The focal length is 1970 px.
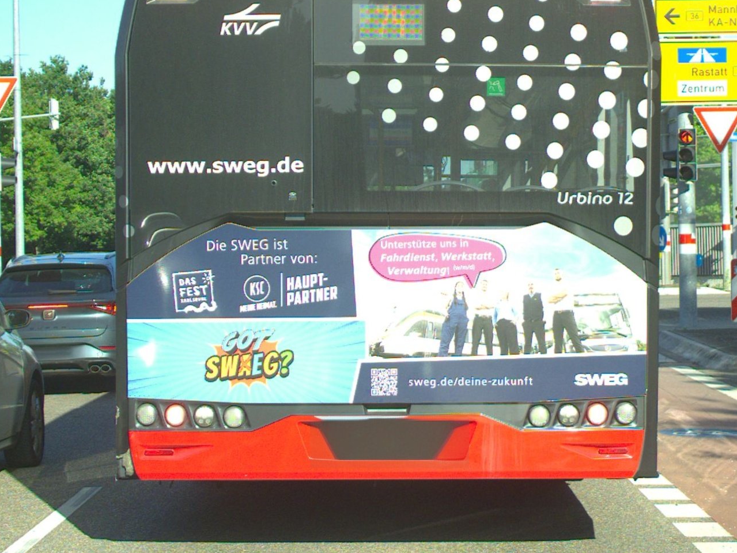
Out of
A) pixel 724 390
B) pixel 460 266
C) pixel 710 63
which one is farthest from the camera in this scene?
pixel 710 63

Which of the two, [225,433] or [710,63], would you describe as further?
[710,63]

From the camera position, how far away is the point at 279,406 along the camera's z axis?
9092mm

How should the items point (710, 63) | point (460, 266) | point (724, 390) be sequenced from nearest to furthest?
point (460, 266) < point (724, 390) < point (710, 63)

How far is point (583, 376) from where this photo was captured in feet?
29.7

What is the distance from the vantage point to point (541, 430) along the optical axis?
9.02 m

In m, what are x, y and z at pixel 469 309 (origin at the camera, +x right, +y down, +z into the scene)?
(0.46, 0.15, 9.04)

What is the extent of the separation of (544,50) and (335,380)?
5.85 ft

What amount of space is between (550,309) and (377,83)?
1.31 m

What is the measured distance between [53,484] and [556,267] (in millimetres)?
4780

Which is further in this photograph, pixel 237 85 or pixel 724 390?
pixel 724 390

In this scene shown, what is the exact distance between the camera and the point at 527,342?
904 cm

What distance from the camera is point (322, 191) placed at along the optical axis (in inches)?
354

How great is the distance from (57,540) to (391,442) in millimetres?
2033

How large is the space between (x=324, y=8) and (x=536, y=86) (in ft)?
3.39

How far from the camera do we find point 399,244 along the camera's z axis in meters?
9.45

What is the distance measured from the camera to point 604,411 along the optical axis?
359 inches

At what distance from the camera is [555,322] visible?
9008mm

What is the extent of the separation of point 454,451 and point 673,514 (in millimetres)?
2238

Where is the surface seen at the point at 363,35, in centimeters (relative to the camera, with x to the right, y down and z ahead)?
(-2, -109, 896)

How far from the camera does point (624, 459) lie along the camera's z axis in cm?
913

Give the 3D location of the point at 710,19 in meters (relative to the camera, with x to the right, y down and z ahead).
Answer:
(5.31, -3.96, 30.45)
